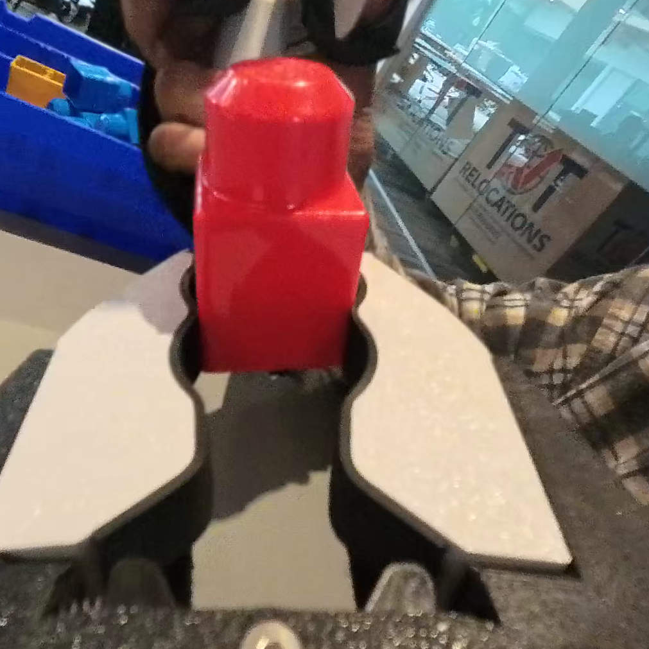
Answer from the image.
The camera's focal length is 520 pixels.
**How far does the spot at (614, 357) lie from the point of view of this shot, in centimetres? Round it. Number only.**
40

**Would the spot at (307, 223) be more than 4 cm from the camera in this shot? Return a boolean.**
true

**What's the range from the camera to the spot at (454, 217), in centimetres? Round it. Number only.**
318

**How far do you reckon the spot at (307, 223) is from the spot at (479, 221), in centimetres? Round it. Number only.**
307

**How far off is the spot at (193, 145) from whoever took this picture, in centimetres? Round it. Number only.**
18

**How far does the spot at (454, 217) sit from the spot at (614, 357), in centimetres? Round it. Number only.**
292

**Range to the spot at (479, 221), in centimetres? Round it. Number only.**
298

